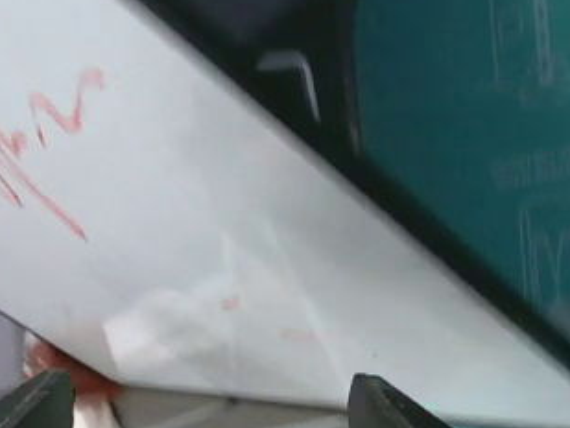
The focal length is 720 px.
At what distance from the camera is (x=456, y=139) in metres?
0.257

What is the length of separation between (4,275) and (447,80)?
0.808ft

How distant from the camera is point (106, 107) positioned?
164mm

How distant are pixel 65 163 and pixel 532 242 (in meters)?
0.142

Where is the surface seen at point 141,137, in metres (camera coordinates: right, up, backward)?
(-0.033, 0.018, -0.168)

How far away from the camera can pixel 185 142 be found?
16.1cm

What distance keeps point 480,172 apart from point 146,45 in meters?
0.145

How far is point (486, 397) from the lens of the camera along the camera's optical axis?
210mm

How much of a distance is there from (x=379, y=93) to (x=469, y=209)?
0.211 feet

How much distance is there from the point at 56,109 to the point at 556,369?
0.441ft

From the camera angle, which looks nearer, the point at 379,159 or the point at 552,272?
the point at 552,272

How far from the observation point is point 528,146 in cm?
23.2

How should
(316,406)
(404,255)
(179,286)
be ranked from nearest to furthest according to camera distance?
(404,255)
(179,286)
(316,406)

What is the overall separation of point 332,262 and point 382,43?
135 millimetres

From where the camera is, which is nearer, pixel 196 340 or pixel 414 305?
pixel 414 305

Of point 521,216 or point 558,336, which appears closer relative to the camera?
point 558,336

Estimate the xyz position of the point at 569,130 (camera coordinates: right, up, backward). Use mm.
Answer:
(82, 24, -220)

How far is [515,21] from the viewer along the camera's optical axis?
0.777ft

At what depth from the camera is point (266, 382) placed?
31.8 cm

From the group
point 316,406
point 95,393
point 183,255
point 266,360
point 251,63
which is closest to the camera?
point 251,63

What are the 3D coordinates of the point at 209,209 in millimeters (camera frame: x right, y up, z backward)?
(-19, 1, -185)

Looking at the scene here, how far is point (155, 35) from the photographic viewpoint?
0.133 meters

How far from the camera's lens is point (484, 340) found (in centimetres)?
17.7
